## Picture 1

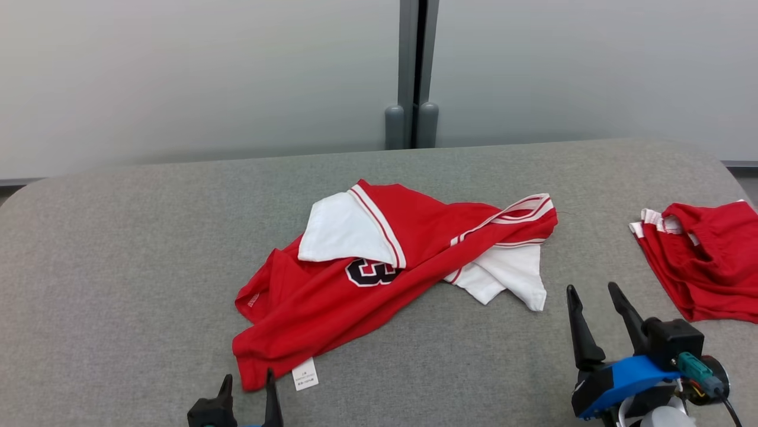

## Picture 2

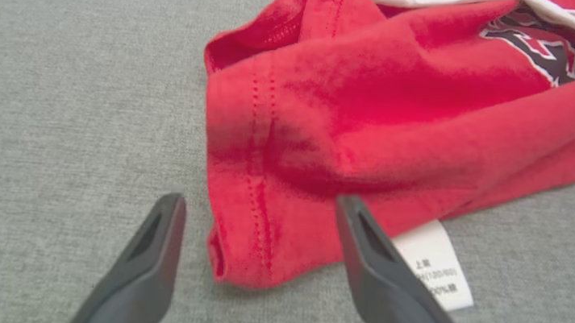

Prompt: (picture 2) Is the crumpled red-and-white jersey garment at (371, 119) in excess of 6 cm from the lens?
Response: Yes.

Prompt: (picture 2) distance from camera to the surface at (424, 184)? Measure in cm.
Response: Close to 13.4 cm.

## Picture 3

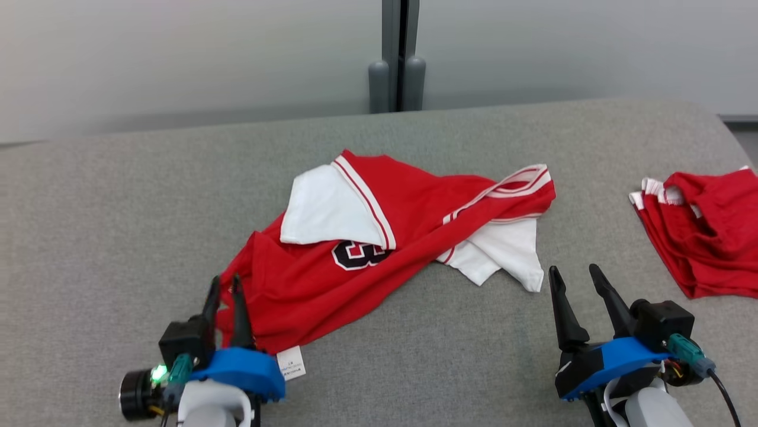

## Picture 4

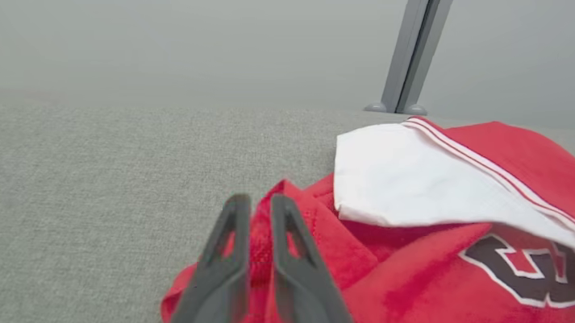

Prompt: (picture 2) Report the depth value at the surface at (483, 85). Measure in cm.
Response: 16.1 cm or so.

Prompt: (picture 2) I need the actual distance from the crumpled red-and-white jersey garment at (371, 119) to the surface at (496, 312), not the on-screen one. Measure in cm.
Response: That's roughly 7.6 cm.

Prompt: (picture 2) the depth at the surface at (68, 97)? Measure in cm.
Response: Approximately 17.3 cm.

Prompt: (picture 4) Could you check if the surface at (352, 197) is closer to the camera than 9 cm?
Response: No.

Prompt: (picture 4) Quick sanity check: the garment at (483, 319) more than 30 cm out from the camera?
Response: No.

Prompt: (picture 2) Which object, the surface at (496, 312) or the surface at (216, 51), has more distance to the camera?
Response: The surface at (216, 51) is more distant.

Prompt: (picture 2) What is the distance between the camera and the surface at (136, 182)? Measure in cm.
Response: I'd estimate 14.5 cm.

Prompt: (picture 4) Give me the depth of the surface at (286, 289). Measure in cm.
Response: Around 7.5 cm.

